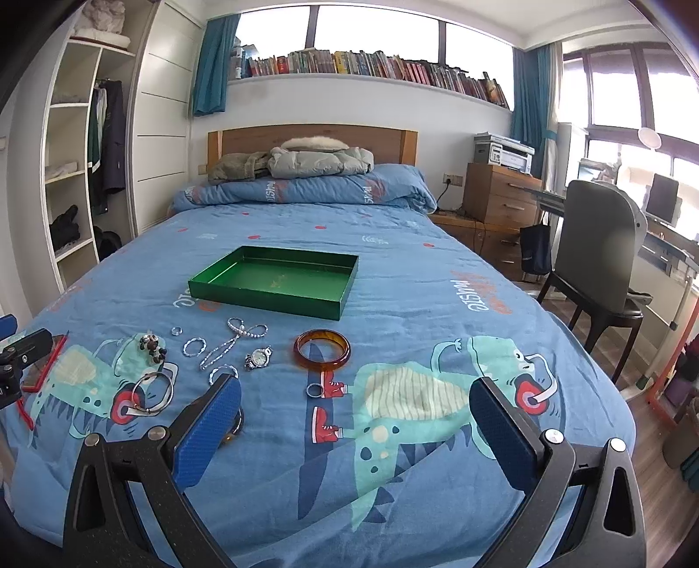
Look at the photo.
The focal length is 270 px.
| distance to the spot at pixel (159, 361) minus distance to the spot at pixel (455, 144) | -146cm |
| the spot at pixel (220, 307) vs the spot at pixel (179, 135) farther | The spot at pixel (179, 135) |
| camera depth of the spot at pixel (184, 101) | 134cm |
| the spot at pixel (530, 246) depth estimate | 154cm |
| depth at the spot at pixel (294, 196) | 138cm |
